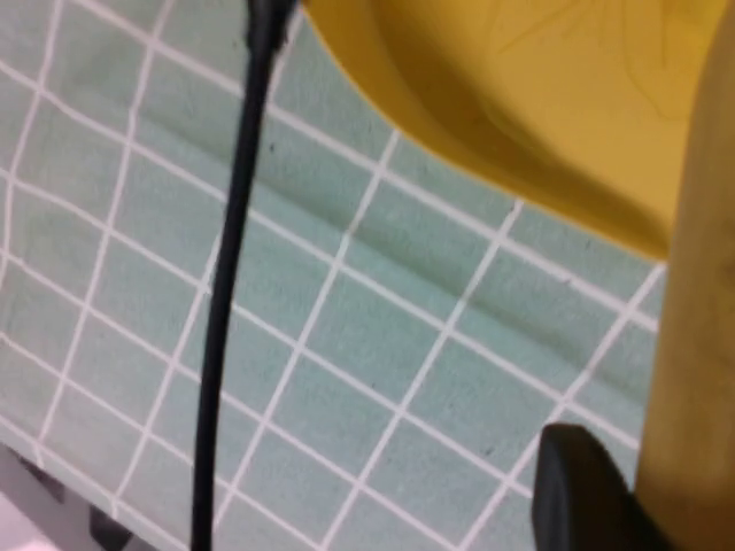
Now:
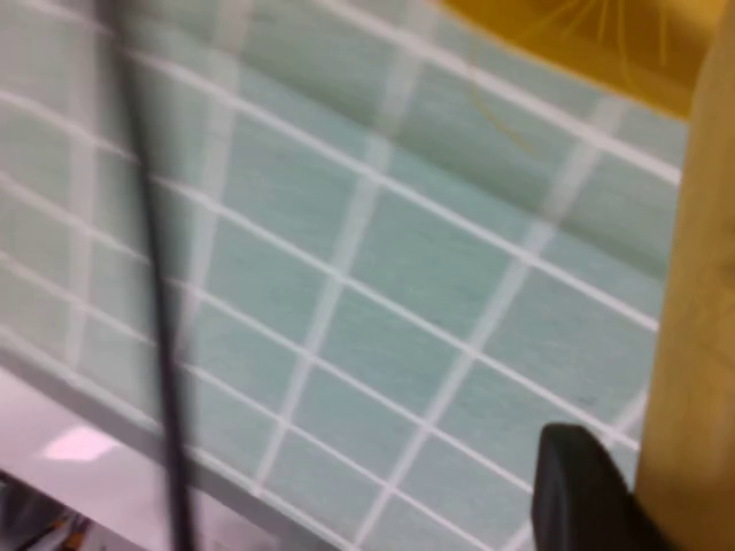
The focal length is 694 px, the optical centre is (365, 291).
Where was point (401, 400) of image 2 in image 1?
[344, 460]
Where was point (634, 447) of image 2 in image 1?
[532, 494]
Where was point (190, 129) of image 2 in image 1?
[193, 224]
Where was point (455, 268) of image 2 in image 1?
[394, 338]
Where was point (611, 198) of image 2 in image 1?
[508, 283]
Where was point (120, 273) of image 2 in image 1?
[107, 347]
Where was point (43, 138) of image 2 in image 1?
[63, 228]
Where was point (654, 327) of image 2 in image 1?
[542, 386]
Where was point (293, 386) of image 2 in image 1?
[249, 451]
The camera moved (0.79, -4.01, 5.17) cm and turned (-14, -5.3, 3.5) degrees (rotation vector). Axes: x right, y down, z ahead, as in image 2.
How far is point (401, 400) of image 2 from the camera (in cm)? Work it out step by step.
In image 1: (344, 460)
Lens distortion: small
With the camera's turn undone = (344, 460) rotated by (14, 5.3, -3.5) degrees = (413, 286)
Disparity in y = 286 - 400 = -114 px
Pixels from centre = 286 - 291 = -5 px
Depth = (focal length * move down - pixels from centre * move ahead) / disparity = (694 * (-4.01) - (-5) * 5.17) / (-114) = (-2782.94 - (-25.85)) / (-114) = -2757.09 / (-114) = 24.2 cm
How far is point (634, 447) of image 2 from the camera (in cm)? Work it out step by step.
In image 1: (532, 494)
Lens distortion: small
With the camera's turn undone = (532, 494) rotated by (14, 5.3, -3.5) degrees = (601, 310)
Disparity in y = 310 - 447 = -137 px
Pixels from centre = 310 - 291 = 19 px
Depth = (focal length * move down - pixels from centre * move ahead) / disparity = (694 * (-4.01) - 19 * 5.17) / (-137) = (-2782.94 - 98.23) / (-137) = -2881.17 / (-137) = 21.0 cm
